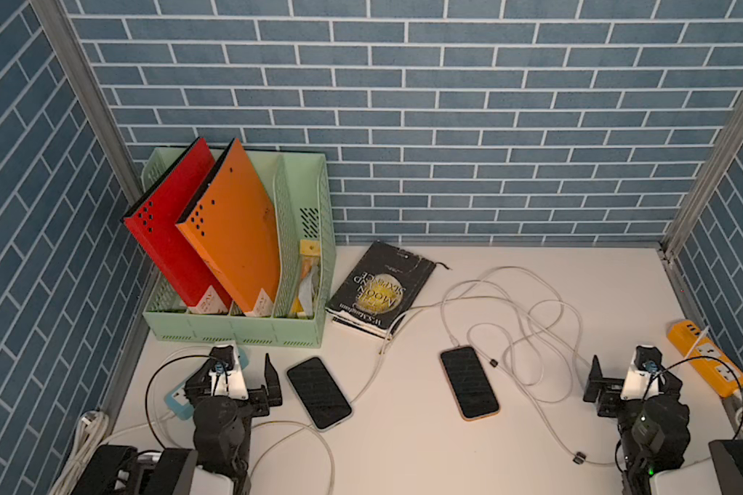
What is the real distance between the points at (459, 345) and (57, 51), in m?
0.872
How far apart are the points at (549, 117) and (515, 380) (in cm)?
50.3
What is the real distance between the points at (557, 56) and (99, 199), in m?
0.886
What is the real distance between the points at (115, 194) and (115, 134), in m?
0.122
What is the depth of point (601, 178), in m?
1.129
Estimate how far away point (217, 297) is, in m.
1.045
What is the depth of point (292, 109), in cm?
100.6
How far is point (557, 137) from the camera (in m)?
1.054
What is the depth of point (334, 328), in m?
1.086
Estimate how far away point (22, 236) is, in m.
0.802
